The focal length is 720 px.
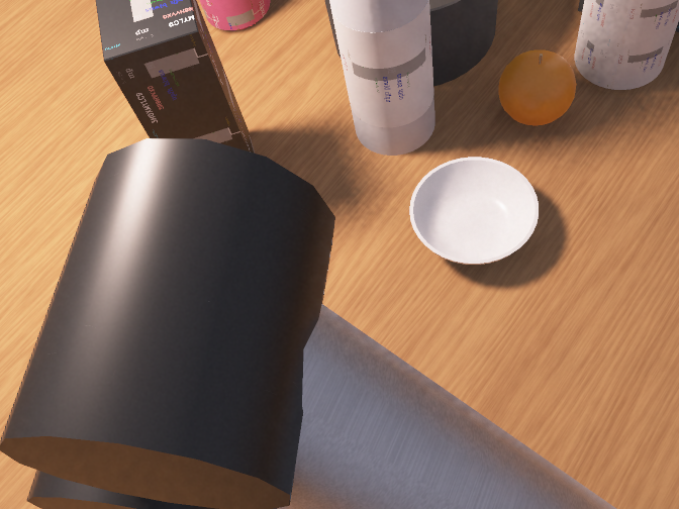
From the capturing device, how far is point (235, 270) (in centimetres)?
21.9

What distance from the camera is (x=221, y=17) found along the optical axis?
0.755 m

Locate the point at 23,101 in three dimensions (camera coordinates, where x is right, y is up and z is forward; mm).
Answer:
(-340, 165, 771)

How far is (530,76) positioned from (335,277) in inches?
9.34

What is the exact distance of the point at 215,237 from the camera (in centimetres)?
22.2

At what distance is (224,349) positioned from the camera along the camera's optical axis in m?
0.208

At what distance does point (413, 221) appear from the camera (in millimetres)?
588

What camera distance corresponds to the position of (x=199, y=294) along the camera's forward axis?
8.35 inches

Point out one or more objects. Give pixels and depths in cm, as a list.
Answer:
- box [171, 71]: 51.7 cm
- bowl [474, 210]: 61.5 cm

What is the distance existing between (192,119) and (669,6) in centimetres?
39.0

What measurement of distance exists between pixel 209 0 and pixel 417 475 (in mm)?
617

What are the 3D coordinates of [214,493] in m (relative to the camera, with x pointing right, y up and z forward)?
(-0.041, -0.079, 0.237)

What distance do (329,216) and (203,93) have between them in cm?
31.7

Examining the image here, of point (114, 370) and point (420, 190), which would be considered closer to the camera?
point (114, 370)

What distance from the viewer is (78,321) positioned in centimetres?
21.1

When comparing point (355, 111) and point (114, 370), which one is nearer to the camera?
point (114, 370)

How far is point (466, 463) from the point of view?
0.848 feet
